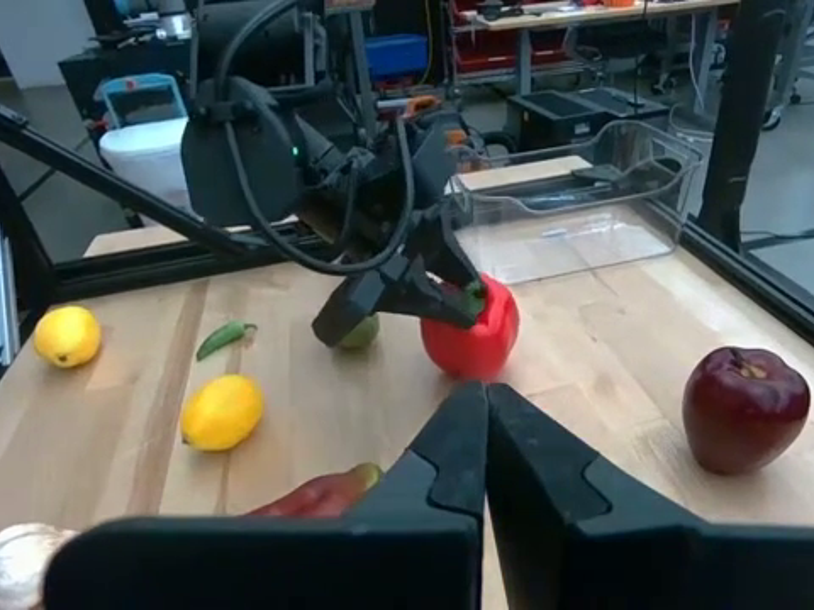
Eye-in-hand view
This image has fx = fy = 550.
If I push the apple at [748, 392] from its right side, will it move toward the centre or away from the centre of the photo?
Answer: toward the centre
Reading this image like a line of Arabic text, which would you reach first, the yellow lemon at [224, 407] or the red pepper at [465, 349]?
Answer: the red pepper
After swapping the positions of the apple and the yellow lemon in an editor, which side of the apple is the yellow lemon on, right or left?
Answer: right
